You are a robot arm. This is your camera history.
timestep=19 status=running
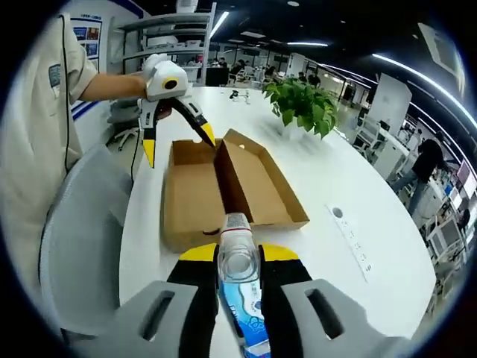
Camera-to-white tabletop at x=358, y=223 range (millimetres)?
386
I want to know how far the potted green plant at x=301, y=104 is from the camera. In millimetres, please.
569
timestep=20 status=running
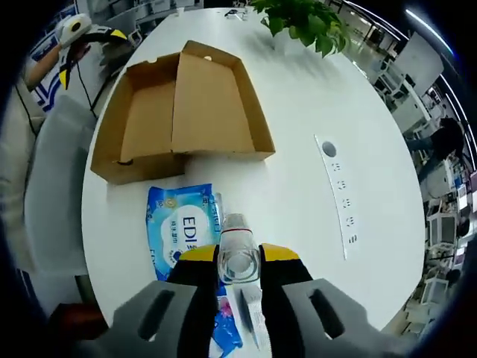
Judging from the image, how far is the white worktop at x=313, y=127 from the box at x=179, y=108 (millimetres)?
297
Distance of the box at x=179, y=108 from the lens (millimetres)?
216
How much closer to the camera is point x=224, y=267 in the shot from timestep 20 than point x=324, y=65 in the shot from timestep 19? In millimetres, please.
4352
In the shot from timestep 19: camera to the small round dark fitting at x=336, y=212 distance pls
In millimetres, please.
414
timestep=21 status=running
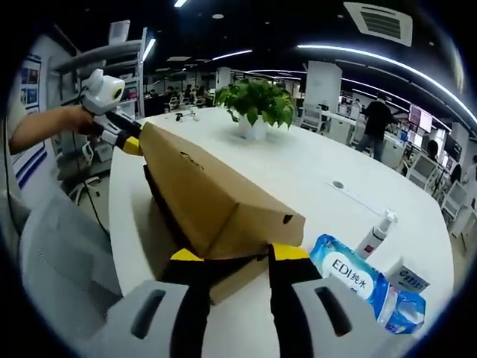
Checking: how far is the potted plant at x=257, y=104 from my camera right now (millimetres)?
602
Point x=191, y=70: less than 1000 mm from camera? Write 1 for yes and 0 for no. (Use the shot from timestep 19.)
0
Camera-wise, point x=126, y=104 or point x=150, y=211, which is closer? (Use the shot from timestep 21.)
point x=150, y=211
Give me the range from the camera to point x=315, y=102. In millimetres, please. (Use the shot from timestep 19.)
550
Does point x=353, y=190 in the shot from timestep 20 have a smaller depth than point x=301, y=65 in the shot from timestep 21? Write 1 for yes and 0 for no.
1
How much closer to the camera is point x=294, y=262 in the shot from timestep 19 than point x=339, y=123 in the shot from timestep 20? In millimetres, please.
277
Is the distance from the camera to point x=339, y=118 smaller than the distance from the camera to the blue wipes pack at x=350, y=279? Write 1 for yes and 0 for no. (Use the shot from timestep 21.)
0
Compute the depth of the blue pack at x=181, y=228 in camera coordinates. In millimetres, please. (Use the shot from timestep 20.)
207
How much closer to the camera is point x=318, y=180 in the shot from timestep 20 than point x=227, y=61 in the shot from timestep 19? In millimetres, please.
5020
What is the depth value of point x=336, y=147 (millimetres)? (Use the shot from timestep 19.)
776
